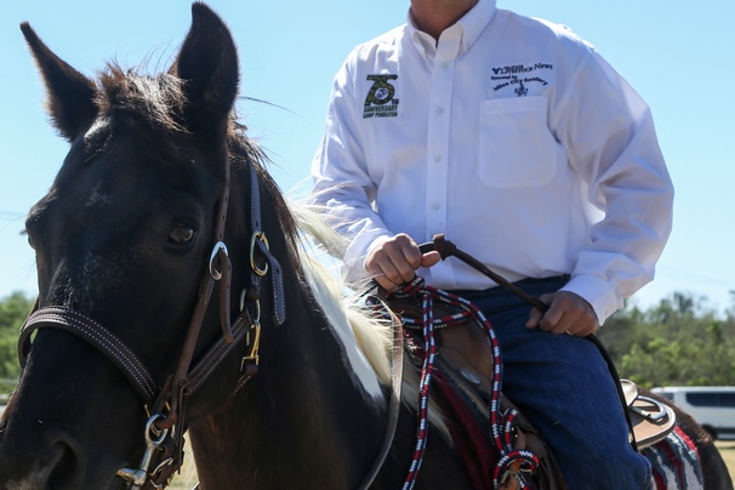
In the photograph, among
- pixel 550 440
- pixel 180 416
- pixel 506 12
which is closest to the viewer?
pixel 180 416

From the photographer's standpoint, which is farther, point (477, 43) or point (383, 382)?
point (477, 43)

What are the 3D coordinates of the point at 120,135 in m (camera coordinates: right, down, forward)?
(-0.54, -0.24, 2.34)

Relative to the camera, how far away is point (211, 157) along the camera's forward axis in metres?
2.41

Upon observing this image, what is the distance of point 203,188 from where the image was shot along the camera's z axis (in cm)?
234

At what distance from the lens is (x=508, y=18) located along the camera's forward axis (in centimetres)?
372

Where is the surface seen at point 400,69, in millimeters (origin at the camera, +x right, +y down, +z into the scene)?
(114, -606, 3735)

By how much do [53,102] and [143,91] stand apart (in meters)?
0.32

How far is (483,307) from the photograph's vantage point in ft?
11.4

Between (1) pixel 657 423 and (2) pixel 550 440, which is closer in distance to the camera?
(2) pixel 550 440

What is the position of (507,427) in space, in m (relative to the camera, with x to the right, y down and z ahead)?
(0.38, 0.49, 2.96)

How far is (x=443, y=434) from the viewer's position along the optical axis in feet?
9.66

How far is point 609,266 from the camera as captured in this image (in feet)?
11.2

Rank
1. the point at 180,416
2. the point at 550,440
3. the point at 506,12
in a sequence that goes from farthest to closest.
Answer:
the point at 506,12, the point at 550,440, the point at 180,416

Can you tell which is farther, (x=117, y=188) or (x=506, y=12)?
(x=506, y=12)

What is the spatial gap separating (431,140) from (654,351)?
52.2 metres

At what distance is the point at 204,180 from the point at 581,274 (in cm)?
150

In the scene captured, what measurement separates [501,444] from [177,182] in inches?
46.7

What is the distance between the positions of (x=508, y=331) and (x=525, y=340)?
0.23 feet

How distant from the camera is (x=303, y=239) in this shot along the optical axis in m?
2.87

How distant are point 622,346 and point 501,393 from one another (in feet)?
193

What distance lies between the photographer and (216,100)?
242cm

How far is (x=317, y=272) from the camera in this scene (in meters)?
2.82
